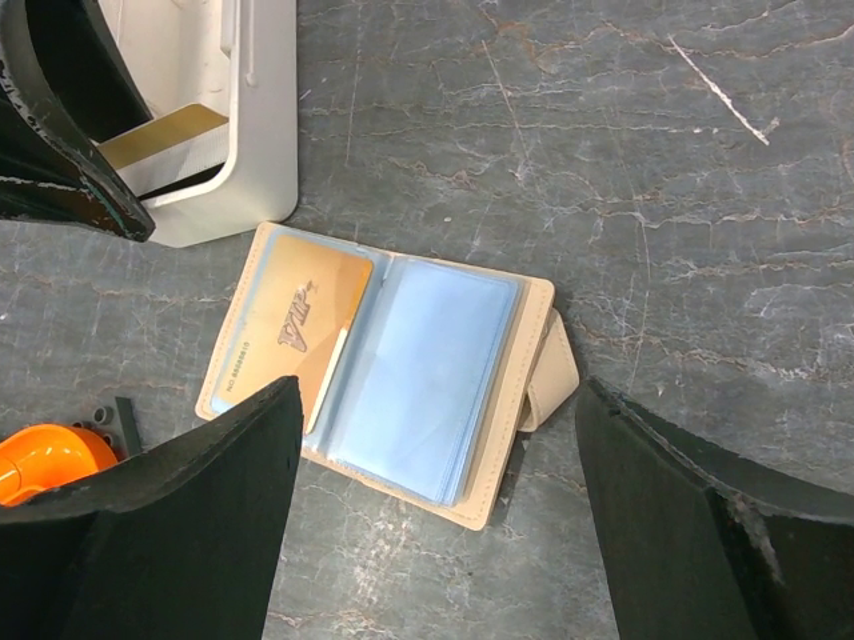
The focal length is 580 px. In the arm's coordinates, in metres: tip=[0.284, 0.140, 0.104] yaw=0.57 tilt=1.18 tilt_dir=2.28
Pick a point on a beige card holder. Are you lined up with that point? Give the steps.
Beige card holder: at (535, 376)
Spot straight below the gripper: (507, 419)
Offset right in the image: about 0.011 m
Offset up in the image: about 0.017 m
Image right, in the arm's axes = (cos(yaw), sin(yaw)) = (cos(0.57), sin(0.57)) = (0.842, 0.540)
Image up, in the arm's axes = (-sin(yaw), cos(yaw)) = (-0.540, 0.842)
Move = offset right * image right + offset up * image up = 0.011 * (0.842, 0.540) + 0.017 * (-0.540, 0.842) = (0.000, 0.020) m
Goal = tip + move = (0.284, 0.140) + (0.000, 0.020) = (0.284, 0.160) m
Distance to move = sqrt(0.000^2 + 0.020^2) = 0.02000 m
Lined up (within 0.02 m)? 0.02000 >= 0.02, so no
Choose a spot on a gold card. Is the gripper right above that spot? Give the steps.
Gold card: at (303, 303)
Spot straight below the gripper: (507, 419)
Offset right in the image: about -0.099 m
Offset up in the image: about 0.057 m
Image right, in the arm's axes = (cos(yaw), sin(yaw)) = (cos(0.57), sin(0.57)) = (0.842, 0.540)
Image up, in the arm's axes = (-sin(yaw), cos(yaw)) = (-0.540, 0.842)
Move = offset right * image right + offset up * image up = -0.099 * (0.842, 0.540) + 0.057 * (-0.540, 0.842) = (-0.114, -0.005) m
Goal = tip + move = (0.284, 0.140) + (-0.114, -0.005) = (0.170, 0.135) m
Distance to move = sqrt((-0.114)^2 + (-0.005)^2) = 0.114 m
Lined up (within 0.02 m)? 0.114 >= 0.02, so no
